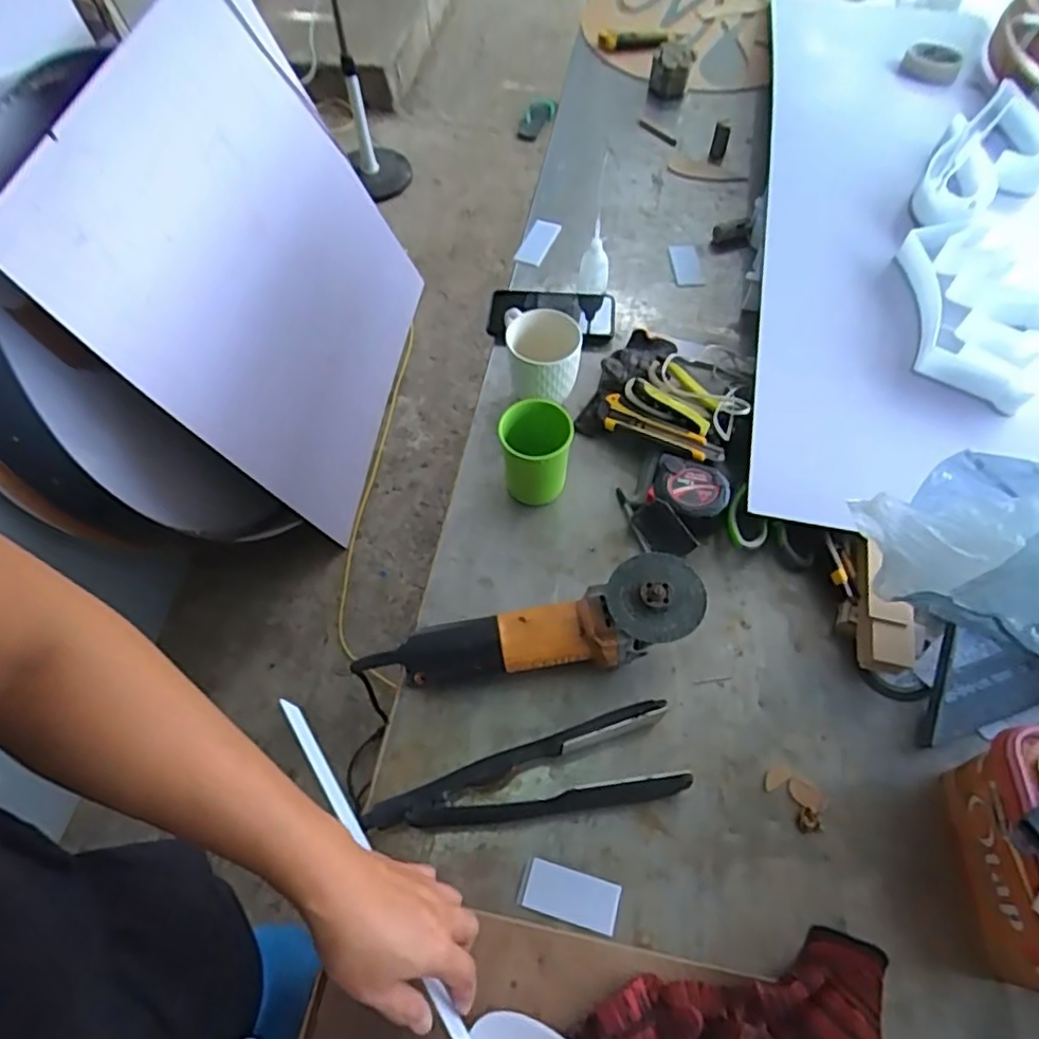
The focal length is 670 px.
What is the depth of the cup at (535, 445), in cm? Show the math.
Edge pixels: (534, 398), (534, 506)
Physical size ≈ 11.9 cm
Apparent size = 506 − 398 = 108 px
Distance from the camera = focal length × physical size / apparent size = 670 × 11.9 / 108 = 73.8 cm
